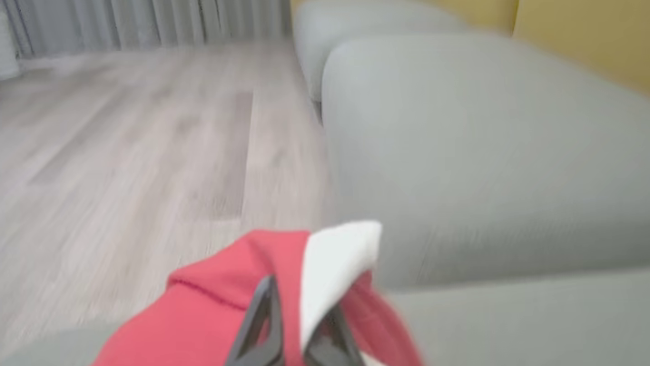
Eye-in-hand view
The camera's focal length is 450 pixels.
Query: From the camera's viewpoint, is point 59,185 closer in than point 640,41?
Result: No.
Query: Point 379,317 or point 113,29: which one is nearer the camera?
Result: Point 379,317.
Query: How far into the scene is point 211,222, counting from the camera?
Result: Approximately 116.0cm.
